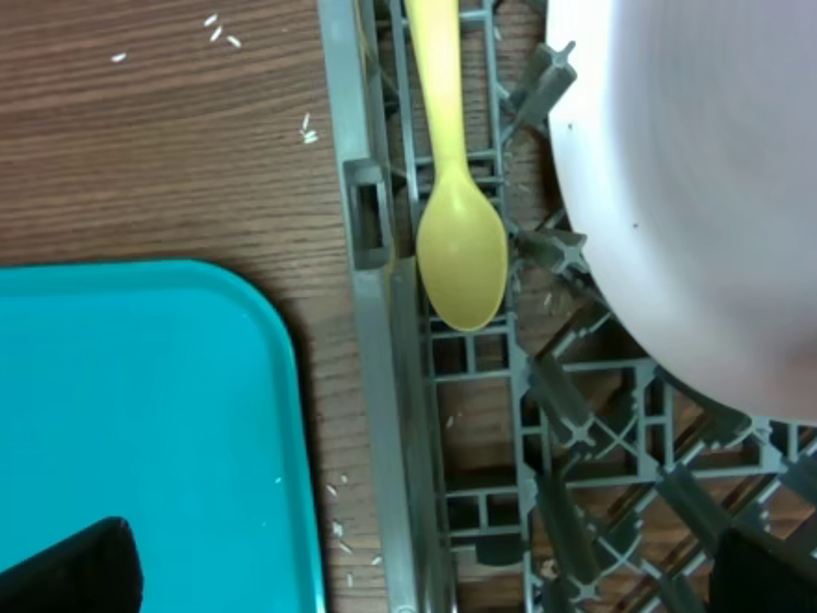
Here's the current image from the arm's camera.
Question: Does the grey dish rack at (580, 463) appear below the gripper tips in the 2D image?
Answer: No.

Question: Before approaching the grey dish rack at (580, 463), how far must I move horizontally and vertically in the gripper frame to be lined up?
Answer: You'd move 68 mm right and 92 mm down.

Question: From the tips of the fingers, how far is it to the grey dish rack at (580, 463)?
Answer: Close to 186 mm.

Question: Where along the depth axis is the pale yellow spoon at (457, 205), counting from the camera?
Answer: 215 mm.

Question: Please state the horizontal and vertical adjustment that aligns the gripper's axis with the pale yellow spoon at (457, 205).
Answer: You'd move 11 mm right and 23 mm up.

